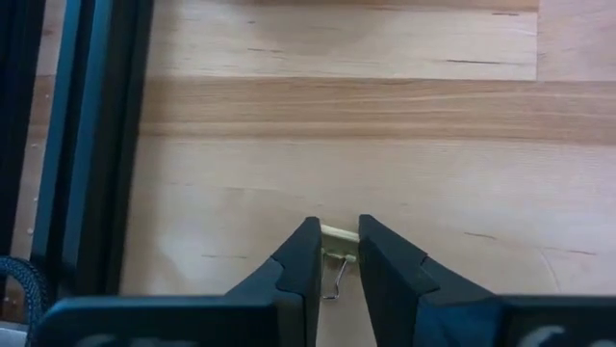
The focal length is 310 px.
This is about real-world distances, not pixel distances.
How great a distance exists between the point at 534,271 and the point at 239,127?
105 millimetres

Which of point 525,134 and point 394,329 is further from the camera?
point 525,134

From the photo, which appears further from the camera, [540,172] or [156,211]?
[156,211]

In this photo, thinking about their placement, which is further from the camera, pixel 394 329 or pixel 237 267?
pixel 237 267

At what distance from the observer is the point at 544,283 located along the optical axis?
0.090m

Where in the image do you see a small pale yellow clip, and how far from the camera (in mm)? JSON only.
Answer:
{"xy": [337, 234], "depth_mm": 103}

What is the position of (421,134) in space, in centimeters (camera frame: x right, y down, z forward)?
(3.5, -1.3, 10.0)

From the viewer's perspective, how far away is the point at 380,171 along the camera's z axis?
102 mm

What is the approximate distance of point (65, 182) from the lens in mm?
105

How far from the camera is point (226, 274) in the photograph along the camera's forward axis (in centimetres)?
11.2

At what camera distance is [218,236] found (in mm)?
113

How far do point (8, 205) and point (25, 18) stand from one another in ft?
0.243

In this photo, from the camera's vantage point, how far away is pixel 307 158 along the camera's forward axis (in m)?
0.107

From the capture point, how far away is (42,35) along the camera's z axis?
0.129m

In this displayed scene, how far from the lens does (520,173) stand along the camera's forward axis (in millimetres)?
93

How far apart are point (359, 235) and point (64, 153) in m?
0.103

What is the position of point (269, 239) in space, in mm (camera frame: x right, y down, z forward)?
(-14, 22, 109)

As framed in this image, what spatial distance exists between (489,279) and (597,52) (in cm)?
7.3
